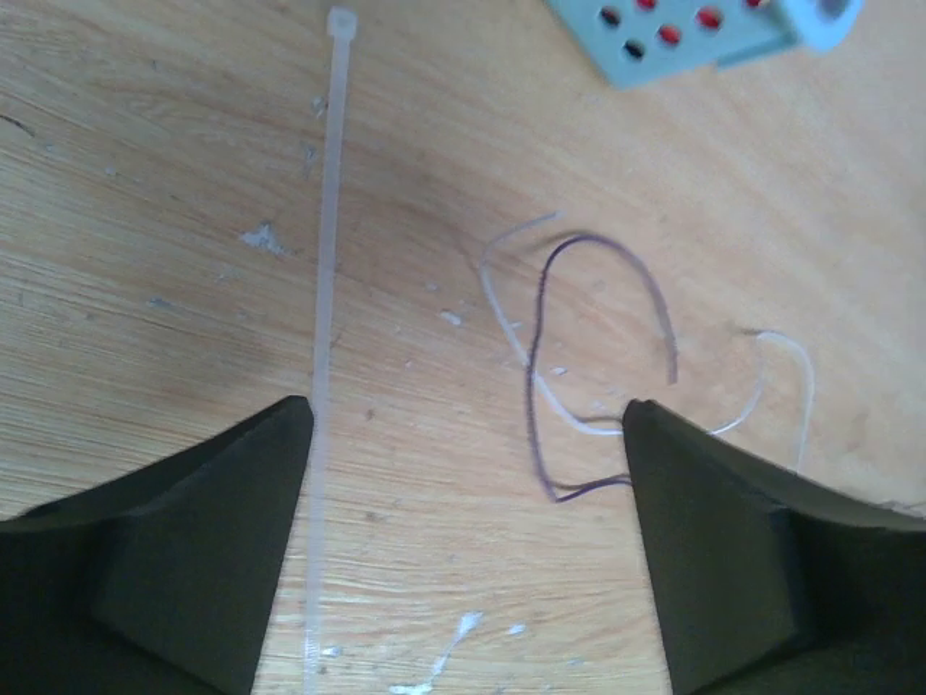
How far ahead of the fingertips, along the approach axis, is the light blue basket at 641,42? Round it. 12 cm
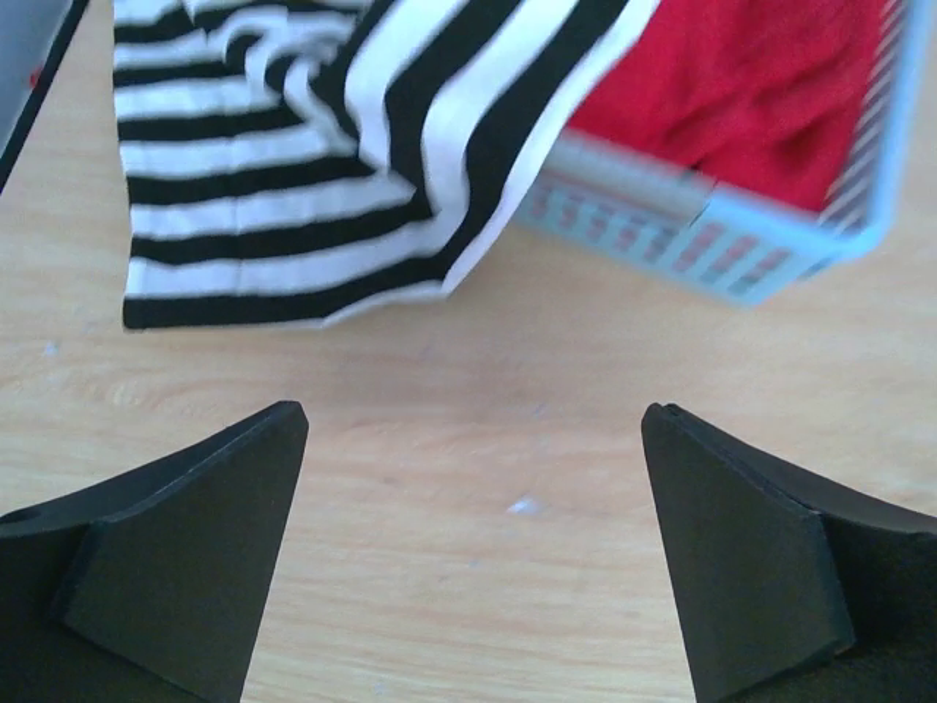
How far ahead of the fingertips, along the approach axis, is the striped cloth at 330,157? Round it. 19 cm
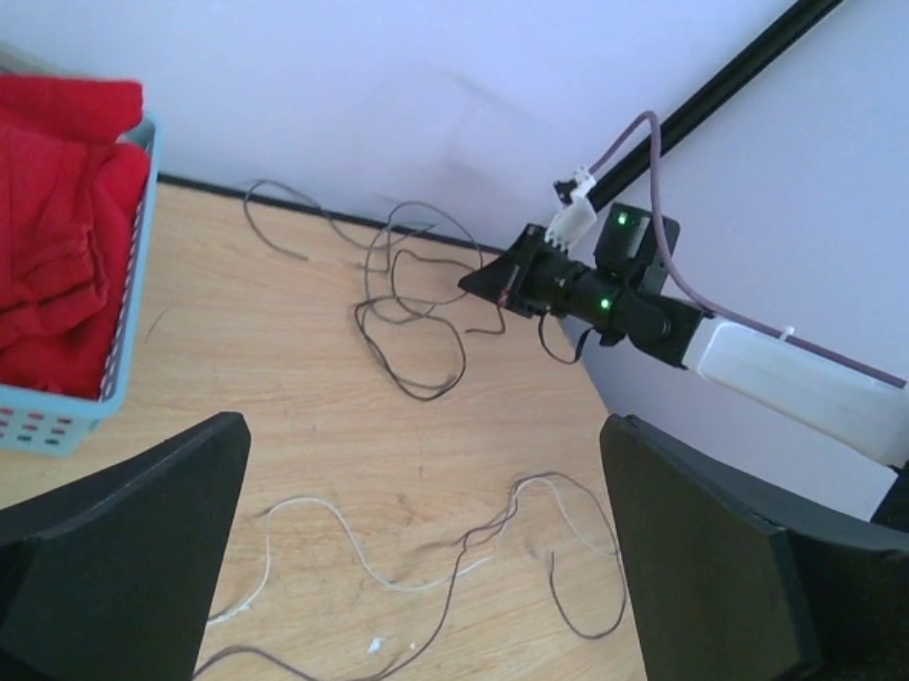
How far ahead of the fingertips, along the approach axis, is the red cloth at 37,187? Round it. 27 cm
